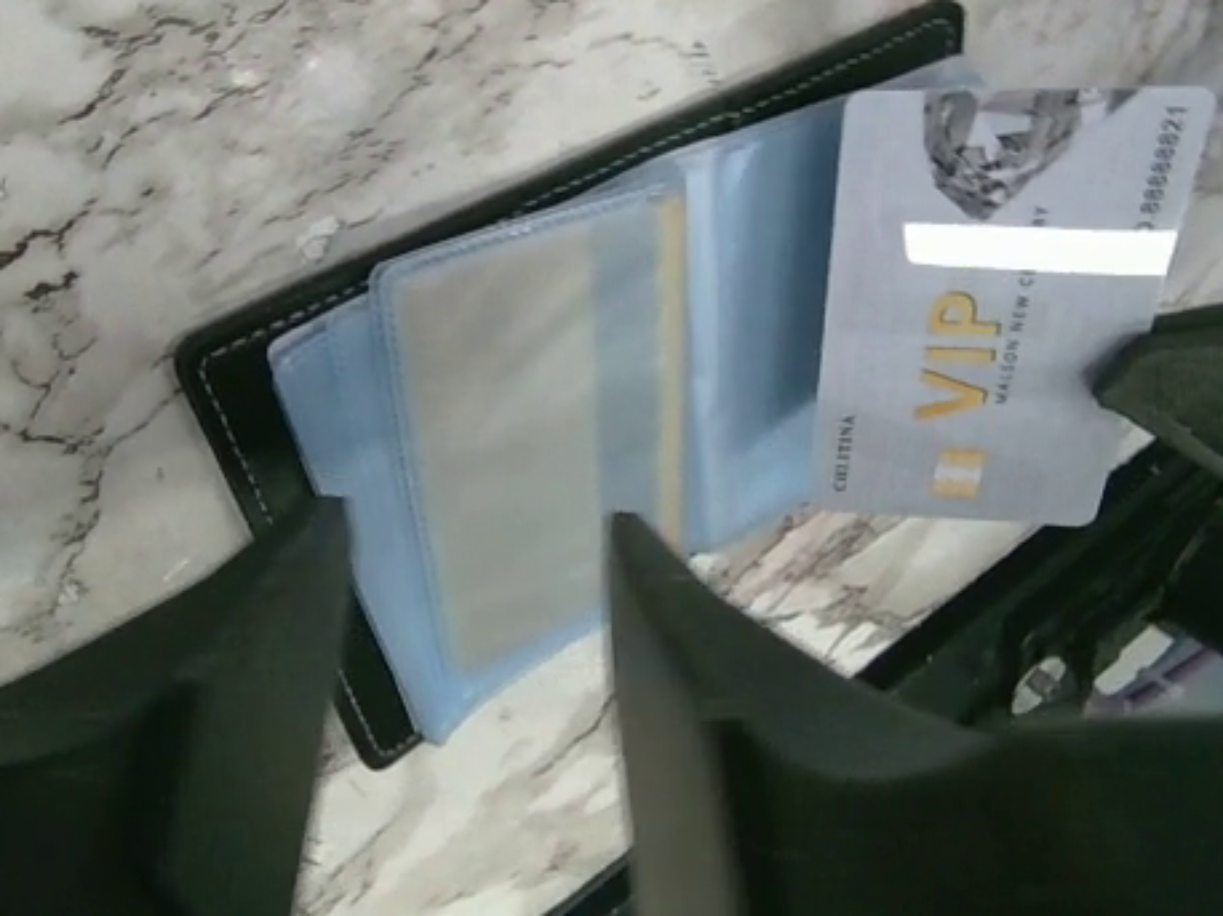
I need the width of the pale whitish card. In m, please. 0.054m.
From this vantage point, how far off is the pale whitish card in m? 0.170m.
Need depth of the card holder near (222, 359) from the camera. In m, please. 0.152m.
